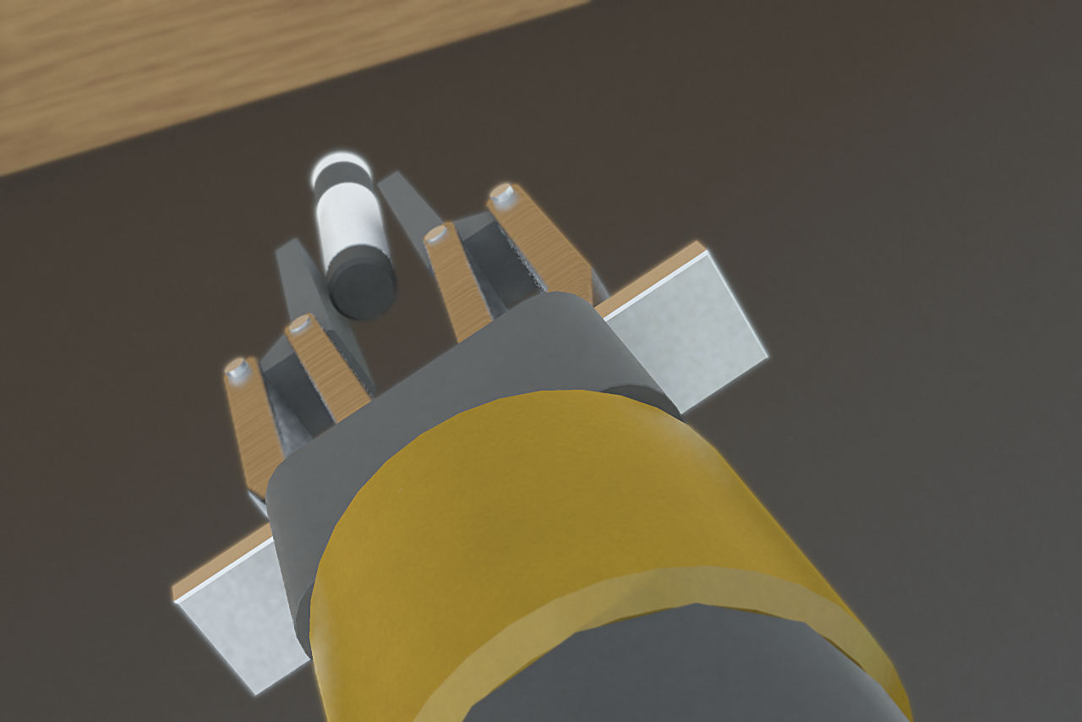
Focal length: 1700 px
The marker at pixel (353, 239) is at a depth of 365 mm.
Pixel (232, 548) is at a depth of 269 mm.
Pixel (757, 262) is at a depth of 2137 mm.
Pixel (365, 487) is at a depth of 219 mm.
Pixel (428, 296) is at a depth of 2102 mm.
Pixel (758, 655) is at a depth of 168 mm.
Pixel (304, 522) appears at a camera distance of 240 mm.
